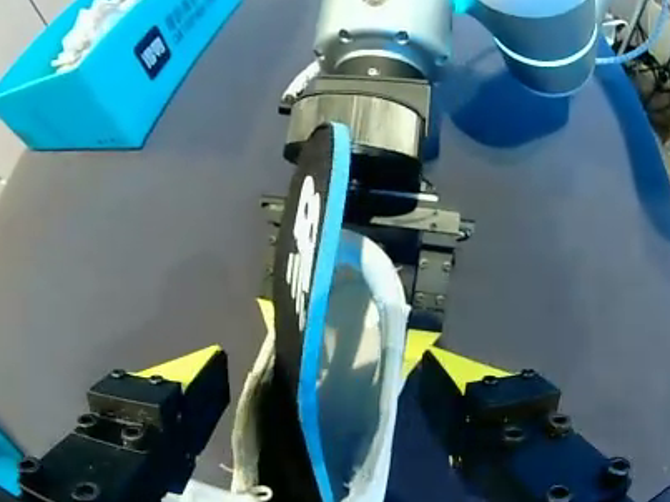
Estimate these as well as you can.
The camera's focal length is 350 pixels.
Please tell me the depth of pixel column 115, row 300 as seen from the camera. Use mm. ~293 mm
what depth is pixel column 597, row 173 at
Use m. ~0.283 m
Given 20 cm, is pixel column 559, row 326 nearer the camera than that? No
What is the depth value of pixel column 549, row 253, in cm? ~26.2 cm
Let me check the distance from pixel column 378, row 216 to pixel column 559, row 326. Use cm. ~18.1 cm
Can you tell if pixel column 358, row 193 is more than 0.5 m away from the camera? No
